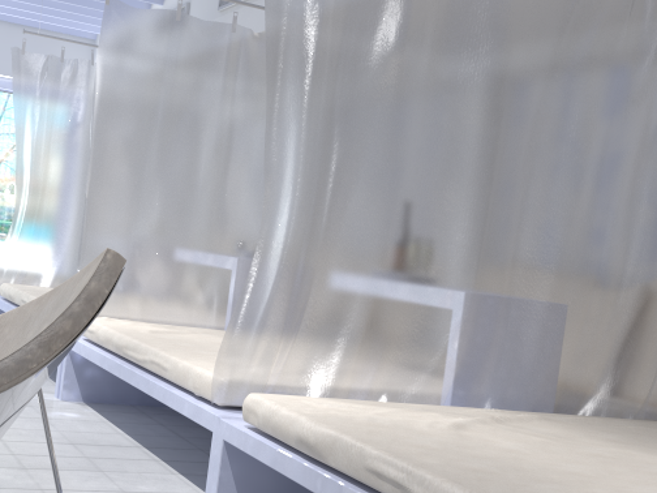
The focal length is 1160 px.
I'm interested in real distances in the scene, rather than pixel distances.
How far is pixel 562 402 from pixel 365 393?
739mm

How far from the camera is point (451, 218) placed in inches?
144

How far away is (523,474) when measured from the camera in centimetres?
239

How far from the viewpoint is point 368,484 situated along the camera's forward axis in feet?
8.17

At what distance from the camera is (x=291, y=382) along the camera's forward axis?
11.4 feet

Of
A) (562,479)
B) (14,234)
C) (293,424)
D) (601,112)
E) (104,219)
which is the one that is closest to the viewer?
(562,479)

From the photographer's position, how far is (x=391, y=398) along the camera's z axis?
142 inches

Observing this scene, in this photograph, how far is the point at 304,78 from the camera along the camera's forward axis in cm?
339

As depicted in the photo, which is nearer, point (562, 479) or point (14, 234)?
point (562, 479)

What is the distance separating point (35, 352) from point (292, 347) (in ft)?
4.79

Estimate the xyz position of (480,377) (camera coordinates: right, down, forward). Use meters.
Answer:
(0.50, 0.43, 3.74)

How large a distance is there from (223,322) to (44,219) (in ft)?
7.69

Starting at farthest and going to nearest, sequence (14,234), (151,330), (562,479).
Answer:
(14,234), (151,330), (562,479)

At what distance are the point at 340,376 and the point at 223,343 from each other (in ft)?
1.20

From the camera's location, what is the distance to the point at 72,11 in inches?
364

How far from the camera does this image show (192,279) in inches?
221

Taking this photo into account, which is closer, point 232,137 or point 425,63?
point 425,63

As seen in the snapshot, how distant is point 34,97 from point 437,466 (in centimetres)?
565

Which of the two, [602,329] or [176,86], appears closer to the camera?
[602,329]

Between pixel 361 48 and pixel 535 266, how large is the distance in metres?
0.93

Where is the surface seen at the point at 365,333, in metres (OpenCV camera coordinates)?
(0.11, 0.26, 3.51)

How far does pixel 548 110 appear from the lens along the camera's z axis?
3.82 m

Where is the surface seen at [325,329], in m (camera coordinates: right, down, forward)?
(-0.01, 0.25, 3.49)
